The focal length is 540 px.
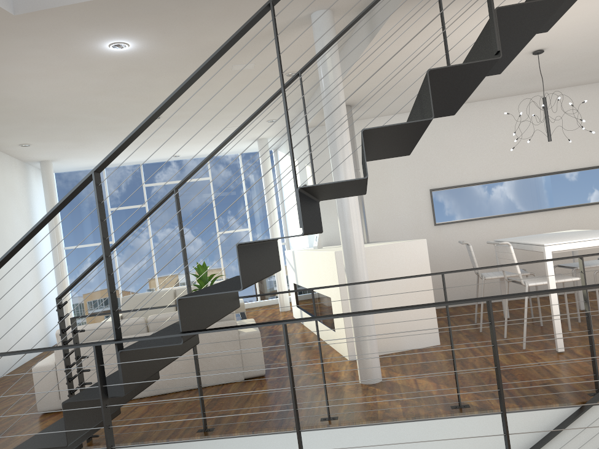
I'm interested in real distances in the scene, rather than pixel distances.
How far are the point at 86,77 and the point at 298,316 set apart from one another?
11.6 ft

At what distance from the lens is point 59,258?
704 cm

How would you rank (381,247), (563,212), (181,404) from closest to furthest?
(181,404)
(381,247)
(563,212)

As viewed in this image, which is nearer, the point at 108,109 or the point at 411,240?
the point at 411,240

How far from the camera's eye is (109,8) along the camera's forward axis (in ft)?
10.2

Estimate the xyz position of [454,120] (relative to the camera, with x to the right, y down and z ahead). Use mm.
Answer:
(1705, -1144, 6011)

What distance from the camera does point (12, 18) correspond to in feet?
10.0

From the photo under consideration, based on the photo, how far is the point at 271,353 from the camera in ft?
15.7

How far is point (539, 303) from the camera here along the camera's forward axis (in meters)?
4.46

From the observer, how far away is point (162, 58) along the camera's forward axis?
3967mm

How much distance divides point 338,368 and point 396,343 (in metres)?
0.55

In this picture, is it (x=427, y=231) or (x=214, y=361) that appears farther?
(x=427, y=231)

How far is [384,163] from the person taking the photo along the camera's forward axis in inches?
240

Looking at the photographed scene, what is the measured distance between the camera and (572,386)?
291 cm

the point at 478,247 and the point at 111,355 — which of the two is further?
the point at 478,247

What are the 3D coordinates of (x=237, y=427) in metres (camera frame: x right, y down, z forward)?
(-0.34, 1.11, 2.95)

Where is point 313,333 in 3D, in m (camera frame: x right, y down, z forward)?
(0.14, 1.11, 5.49)

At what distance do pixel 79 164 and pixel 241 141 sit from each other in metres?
2.29

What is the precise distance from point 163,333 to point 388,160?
429 cm

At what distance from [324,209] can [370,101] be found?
141 centimetres

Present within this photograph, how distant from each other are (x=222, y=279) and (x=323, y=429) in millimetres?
5752

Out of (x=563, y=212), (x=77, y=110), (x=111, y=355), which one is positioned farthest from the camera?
(x=563, y=212)

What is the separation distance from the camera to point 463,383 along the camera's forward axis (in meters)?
3.21
